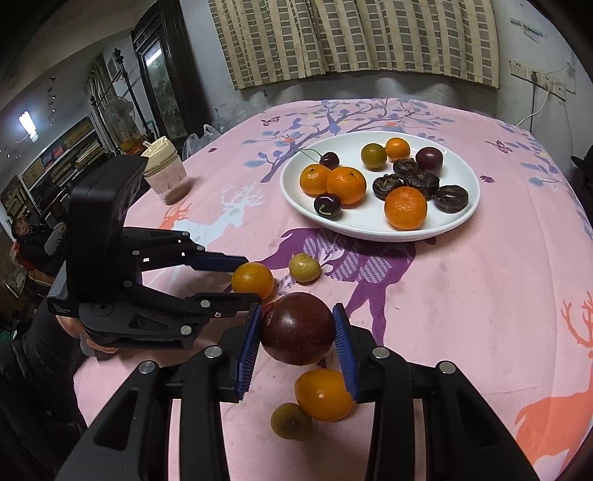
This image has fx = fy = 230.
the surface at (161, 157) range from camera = 33 centimeters
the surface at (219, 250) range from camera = 26 centimeters
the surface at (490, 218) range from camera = 19 centimeters
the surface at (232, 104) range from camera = 130 centimeters
